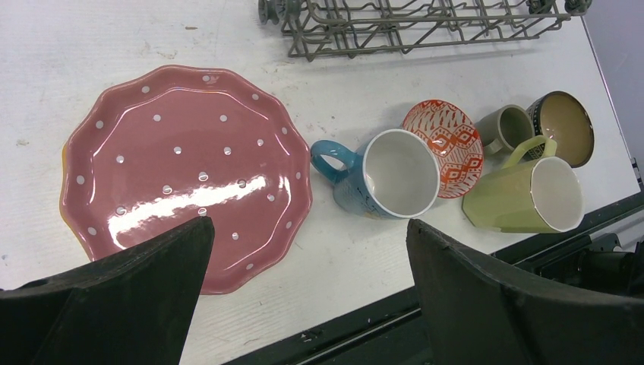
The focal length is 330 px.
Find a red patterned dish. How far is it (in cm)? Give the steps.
Location: (437, 121)
Edges: (424, 101), (471, 188)
Size in pixels = sqrt((471 - 424)**2 + (188 - 101)**2) = 99 px
Physical size ~ 11.7 cm
Depth = focal length * physical size / size in pixels = 330 * 11.7 / 99 = 39.0 cm
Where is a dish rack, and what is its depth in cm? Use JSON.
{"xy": [349, 28], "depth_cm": 42.2}
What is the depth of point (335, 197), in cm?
37.6
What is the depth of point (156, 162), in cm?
27.7
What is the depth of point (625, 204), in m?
0.581
